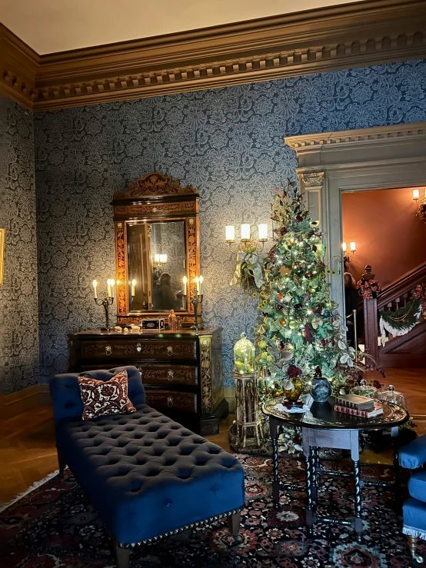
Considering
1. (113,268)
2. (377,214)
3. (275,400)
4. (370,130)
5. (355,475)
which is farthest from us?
(377,214)

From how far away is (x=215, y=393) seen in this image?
5.79m

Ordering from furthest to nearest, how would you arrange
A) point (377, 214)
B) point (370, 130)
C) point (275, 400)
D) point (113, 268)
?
point (377, 214) > point (113, 268) > point (370, 130) > point (275, 400)

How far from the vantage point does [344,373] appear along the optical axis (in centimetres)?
485

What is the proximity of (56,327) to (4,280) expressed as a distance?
1.06m

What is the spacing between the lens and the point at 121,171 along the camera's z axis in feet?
22.1

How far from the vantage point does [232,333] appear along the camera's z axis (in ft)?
20.8

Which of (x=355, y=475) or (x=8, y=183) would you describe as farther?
(x=8, y=183)

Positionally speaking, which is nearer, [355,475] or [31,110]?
[355,475]

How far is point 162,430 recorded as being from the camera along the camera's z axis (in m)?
3.78

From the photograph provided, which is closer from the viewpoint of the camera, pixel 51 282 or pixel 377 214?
pixel 51 282

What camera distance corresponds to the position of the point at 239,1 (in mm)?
5418

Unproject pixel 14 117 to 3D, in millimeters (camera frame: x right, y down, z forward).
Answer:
(-2778, -2332, 6645)

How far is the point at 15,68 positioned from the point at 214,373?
485cm

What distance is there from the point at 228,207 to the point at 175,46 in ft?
7.22

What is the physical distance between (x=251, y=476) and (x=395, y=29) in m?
5.23

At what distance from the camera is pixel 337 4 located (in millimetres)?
5504

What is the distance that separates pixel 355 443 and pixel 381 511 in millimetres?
780

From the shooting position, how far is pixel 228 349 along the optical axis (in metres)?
6.38

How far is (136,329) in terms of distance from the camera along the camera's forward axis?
20.3ft

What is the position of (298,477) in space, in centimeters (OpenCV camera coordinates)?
(74, 168, 412)

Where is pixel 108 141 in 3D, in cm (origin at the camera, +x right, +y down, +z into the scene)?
(-148, -203, 677)

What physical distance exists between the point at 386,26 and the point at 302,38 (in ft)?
3.21
